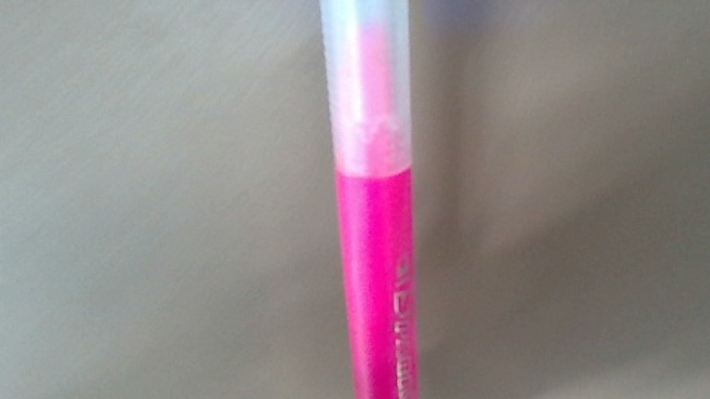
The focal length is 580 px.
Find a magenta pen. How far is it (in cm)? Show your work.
Location: (377, 264)
Endpoints: (340, 244), (414, 242)
Apparent span = √((414 - 340)² + (244 - 242)²) = 74 px
Real span ≈ 1.5 cm
Depth = focal length · real span / apparent span = 580 · 1.5 / 74 = 11.8 cm
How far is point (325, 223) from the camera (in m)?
0.164
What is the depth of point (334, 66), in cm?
10.1
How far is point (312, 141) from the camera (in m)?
0.153
